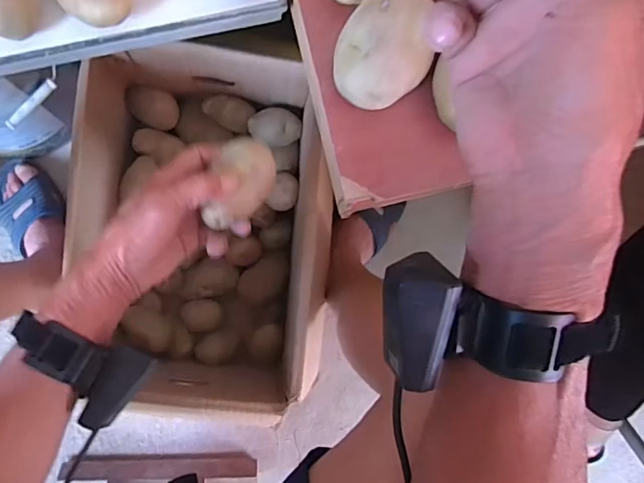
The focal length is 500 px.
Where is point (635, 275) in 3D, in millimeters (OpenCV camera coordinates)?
(372, 42, 630)

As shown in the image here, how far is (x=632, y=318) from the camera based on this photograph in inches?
24.78

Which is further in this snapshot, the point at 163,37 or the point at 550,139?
the point at 163,37

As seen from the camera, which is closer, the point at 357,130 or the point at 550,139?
the point at 550,139

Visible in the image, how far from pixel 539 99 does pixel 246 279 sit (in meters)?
0.589

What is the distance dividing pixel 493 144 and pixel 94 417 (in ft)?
1.118

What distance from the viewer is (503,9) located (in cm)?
25.5

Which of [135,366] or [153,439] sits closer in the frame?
[135,366]

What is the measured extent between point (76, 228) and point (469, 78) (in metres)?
0.469

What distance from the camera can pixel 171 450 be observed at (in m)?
0.779

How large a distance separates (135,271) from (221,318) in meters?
0.377

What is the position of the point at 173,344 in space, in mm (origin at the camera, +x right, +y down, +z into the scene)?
(-226, 156, 734)

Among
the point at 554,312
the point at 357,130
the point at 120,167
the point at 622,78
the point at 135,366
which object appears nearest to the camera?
the point at 622,78

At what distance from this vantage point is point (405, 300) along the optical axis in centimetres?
24.4

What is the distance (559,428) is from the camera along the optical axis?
0.257 m

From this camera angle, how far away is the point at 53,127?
71.8 centimetres

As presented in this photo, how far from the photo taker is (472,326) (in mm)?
260

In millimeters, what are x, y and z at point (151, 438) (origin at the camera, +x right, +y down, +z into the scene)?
(-275, 317, 775)

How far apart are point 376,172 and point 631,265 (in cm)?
38.6

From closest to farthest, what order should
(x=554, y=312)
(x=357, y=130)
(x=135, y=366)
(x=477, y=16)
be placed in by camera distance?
(x=554, y=312) < (x=477, y=16) < (x=135, y=366) < (x=357, y=130)

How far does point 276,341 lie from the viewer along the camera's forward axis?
769 mm

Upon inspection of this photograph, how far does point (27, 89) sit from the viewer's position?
615 mm

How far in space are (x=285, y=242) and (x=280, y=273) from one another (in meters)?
0.047
